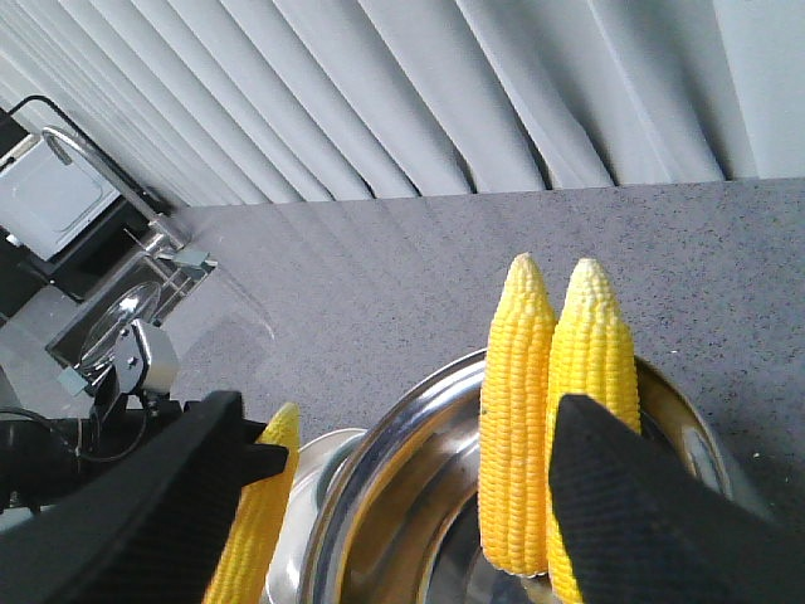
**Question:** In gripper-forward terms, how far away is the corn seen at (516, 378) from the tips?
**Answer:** ~199 mm.

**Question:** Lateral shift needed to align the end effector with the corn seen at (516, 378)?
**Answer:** Right by 63 mm.

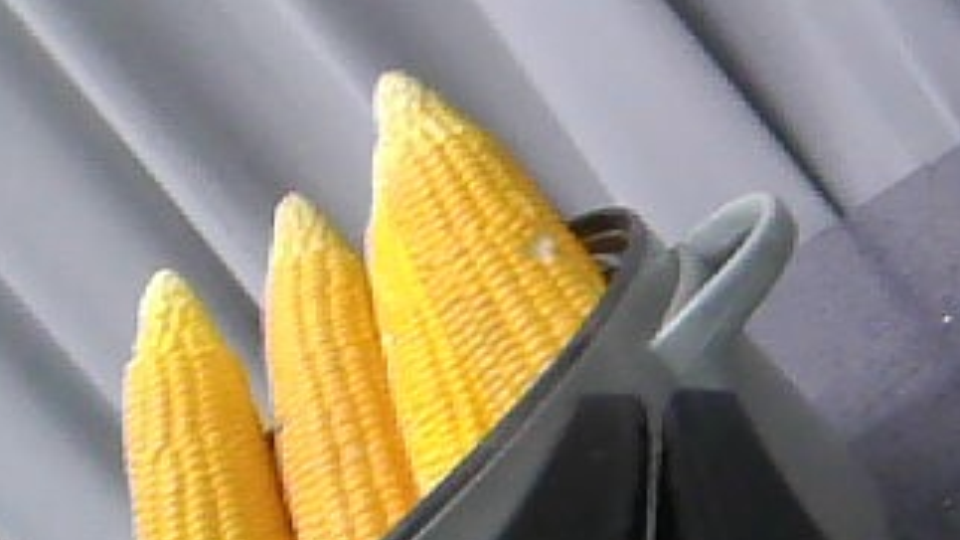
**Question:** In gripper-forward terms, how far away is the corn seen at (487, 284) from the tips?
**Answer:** ~268 mm.

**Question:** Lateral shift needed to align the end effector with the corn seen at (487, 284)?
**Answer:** Left by 45 mm.

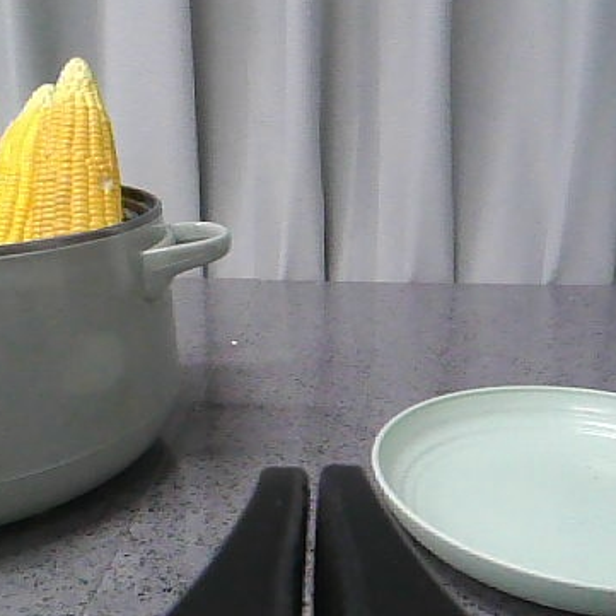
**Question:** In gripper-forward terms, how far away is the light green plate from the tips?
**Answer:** ~244 mm.

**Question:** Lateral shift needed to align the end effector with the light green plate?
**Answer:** Right by 134 mm.

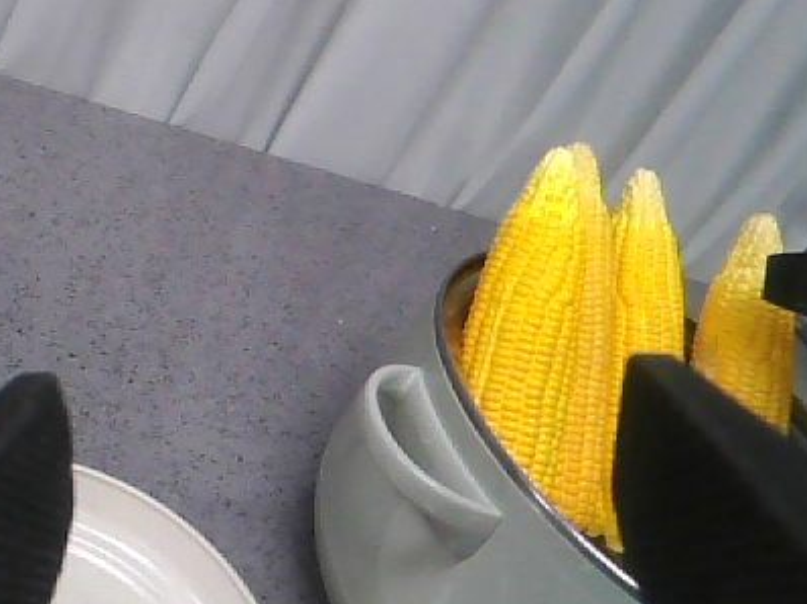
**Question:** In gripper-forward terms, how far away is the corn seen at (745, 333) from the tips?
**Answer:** ~301 mm.

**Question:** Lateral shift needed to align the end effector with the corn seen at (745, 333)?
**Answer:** Right by 190 mm.

